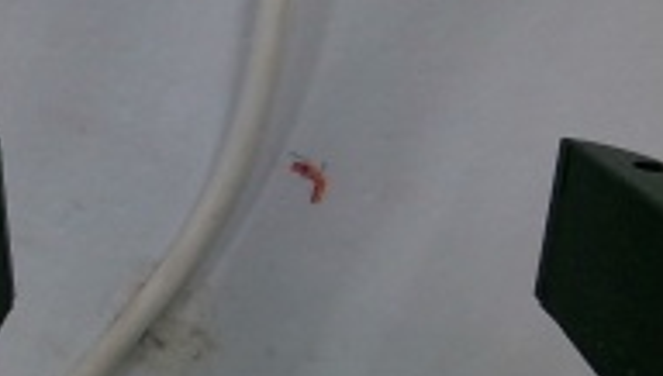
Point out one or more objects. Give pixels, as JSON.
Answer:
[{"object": "cable", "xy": [222, 191]}]

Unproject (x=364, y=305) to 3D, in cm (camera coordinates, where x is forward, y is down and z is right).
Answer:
(19.1, 2.9, 0.7)

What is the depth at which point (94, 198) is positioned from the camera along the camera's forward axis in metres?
0.181

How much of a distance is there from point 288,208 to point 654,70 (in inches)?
3.65

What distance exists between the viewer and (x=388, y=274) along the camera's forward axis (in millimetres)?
190

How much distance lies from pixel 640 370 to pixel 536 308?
0.101 meters

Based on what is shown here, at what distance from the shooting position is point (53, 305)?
0.183 metres

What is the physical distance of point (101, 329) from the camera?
18.5 centimetres

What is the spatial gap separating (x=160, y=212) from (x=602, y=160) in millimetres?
111

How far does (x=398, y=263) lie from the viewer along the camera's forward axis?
0.625ft

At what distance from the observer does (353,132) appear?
18.6cm

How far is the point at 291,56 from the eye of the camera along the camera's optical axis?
183 mm

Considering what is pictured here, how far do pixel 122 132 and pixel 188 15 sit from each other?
3.3cm

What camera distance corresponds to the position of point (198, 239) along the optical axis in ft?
0.596

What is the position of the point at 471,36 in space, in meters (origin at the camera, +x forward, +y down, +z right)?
(0.186, -0.036, 0.032)
